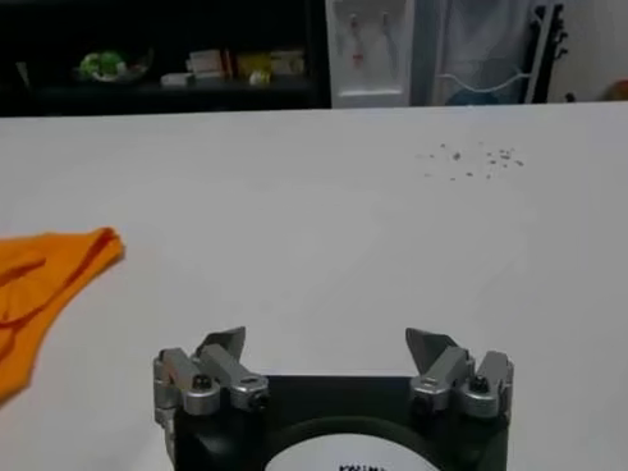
I'd like the distance from the camera to point [578, 59]. Report lengths in metres. Number only. 1.76
Distance from point [305, 356] to point [27, 82]? Report lengths in metres. Number only. 2.33
For this image, determine the depth of point [1, 90]. Report lengths in metres. Number only. 2.06
Which of point [45, 391] and point [27, 82] is the camera farther from? point [27, 82]
Using depth, how far is point [239, 225] from point [45, 391]? Report lengths in metres. Number only. 0.23
Looking at this photo, what's the depth of point [305, 356]? Report lengths in metres. Number only. 0.32
